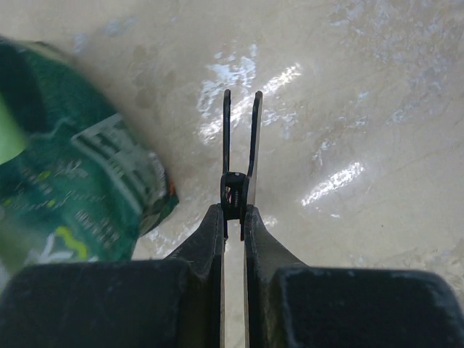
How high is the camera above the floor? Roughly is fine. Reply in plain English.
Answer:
It's 28 cm up.
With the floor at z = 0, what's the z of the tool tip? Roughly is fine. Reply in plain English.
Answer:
The drop is 13 cm.
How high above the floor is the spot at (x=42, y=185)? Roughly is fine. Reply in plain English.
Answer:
Its height is 12 cm.
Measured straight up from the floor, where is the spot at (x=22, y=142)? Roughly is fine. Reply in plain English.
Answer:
Its height is 15 cm.
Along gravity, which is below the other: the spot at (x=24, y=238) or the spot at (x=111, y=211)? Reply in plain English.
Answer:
The spot at (x=111, y=211) is lower.
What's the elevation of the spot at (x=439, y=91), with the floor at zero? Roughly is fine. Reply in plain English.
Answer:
It's 0 cm up.
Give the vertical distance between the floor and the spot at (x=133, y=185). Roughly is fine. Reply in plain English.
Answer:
It's 9 cm up.
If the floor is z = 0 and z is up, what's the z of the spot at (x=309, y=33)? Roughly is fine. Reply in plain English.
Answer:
It's 0 cm up.
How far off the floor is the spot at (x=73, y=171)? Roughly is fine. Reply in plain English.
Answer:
It's 10 cm up.
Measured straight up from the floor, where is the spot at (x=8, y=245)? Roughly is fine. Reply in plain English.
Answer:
Its height is 14 cm.
